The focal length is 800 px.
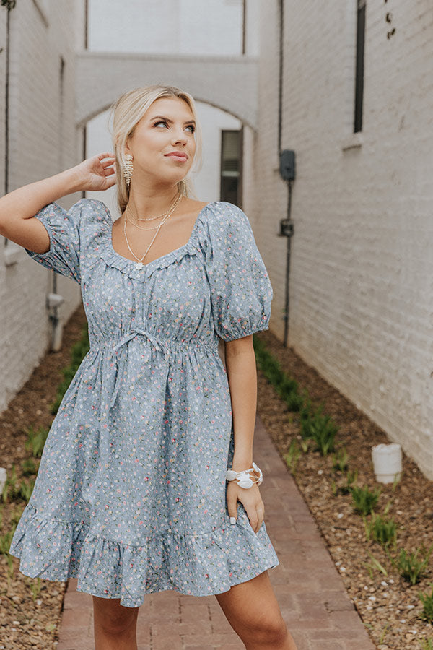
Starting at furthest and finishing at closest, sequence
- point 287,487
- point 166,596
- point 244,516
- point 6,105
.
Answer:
point 6,105 > point 287,487 > point 166,596 > point 244,516

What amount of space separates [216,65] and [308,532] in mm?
10444

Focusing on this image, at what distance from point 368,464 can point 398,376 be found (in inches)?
27.1

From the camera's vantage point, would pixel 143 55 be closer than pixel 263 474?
No

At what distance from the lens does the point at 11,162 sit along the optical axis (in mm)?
6656

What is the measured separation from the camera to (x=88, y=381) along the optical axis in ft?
6.53

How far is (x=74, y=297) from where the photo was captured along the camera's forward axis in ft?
43.8

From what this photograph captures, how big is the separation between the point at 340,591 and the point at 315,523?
2.65 feet

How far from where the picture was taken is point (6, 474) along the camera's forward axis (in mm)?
4332

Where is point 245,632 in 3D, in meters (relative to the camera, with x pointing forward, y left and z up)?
(1.91, -0.07, -0.73)

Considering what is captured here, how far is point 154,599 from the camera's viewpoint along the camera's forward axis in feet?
10.8

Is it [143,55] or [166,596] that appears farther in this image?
[143,55]

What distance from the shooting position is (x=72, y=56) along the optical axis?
12.2m

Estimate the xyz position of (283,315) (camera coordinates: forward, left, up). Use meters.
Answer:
(10.44, -0.88, 0.13)

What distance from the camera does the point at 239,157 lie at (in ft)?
52.5

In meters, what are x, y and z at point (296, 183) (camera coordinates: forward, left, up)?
(9.69, -0.98, 1.72)

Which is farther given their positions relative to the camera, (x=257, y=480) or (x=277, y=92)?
(x=277, y=92)

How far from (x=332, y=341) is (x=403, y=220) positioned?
241 cm

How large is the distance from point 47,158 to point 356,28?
4000 millimetres

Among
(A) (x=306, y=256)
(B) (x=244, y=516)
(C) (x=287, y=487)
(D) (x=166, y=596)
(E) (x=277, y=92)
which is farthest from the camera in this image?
(E) (x=277, y=92)

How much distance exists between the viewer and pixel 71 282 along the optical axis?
12.5 meters

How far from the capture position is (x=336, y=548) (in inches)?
151

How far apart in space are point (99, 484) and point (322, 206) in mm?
6549
